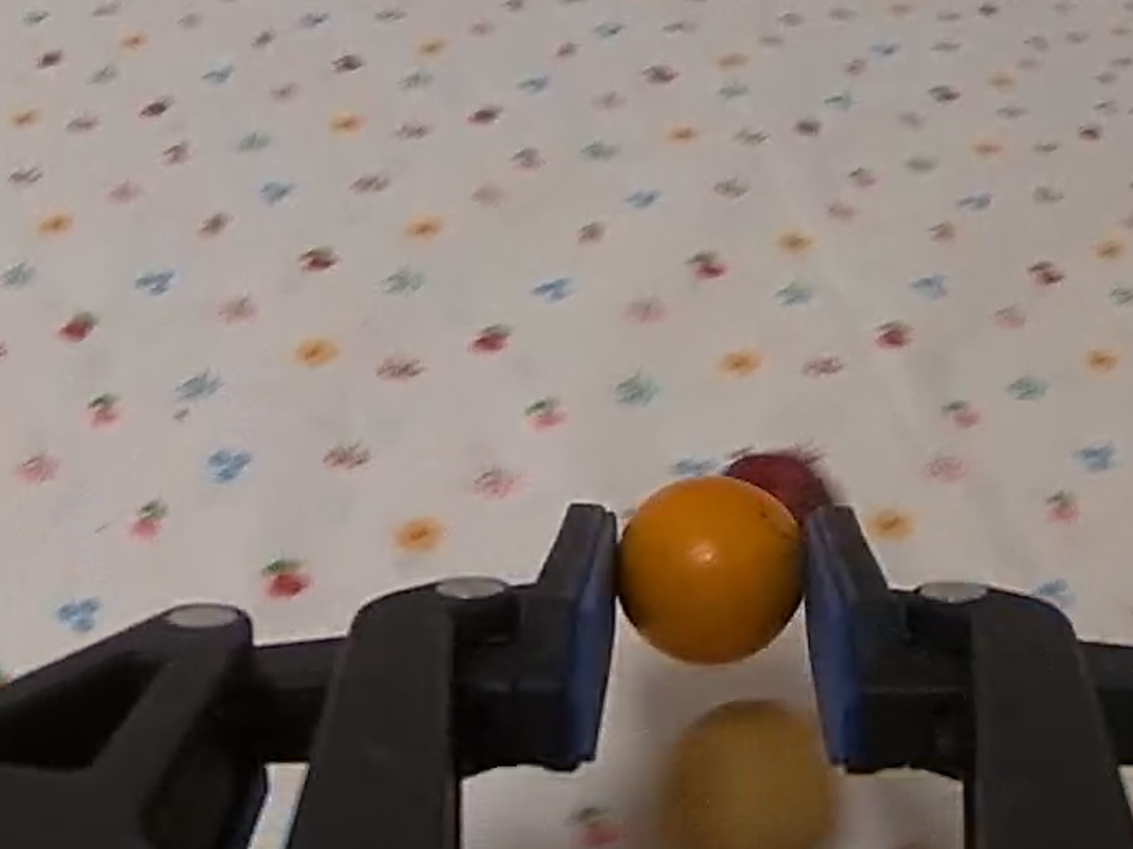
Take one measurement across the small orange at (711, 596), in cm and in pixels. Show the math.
Physical span ≈ 2.3 cm
Endpoints: (711, 475), (711, 666)
Span in pixels = 666 - 475 = 191 px
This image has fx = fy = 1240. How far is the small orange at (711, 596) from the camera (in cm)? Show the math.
Depth = focal length · physical span / span in pixels = 1240 · 2.3 / 191 = 14.9 cm
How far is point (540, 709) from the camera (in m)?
0.099
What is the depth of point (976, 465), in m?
0.246
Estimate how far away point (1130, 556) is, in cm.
23.1
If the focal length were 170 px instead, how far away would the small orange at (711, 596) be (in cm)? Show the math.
Depth = focal length · physical span / span in pixels = 170 · 2.3 / 191 = 2.0 cm
